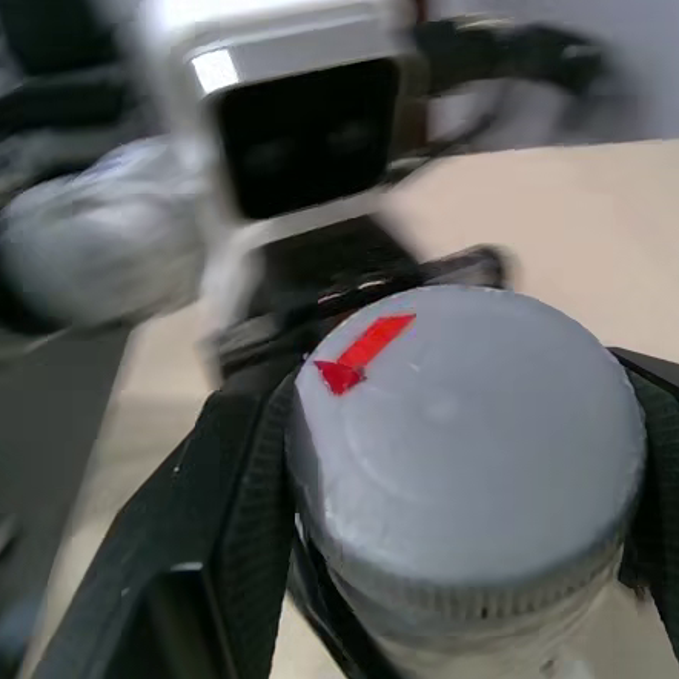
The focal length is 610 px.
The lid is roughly 4.3 centimetres across.
